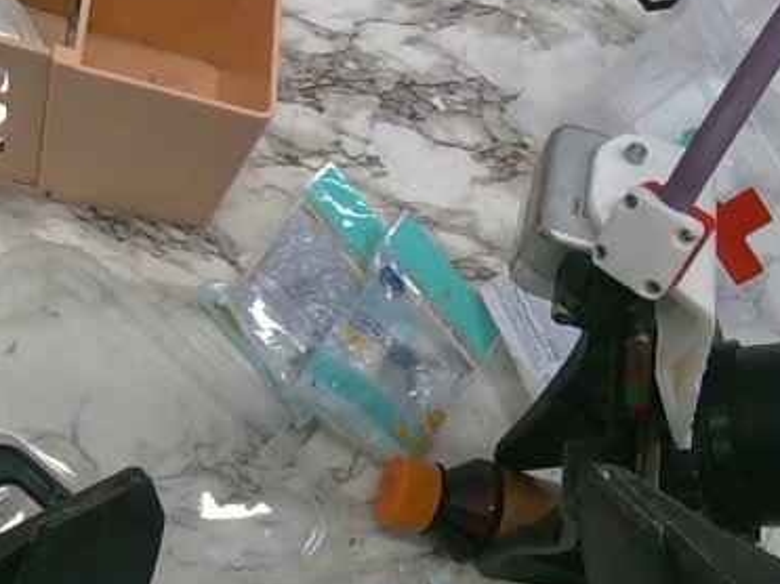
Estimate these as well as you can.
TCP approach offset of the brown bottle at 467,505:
8.7 cm.
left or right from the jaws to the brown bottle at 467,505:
Right.
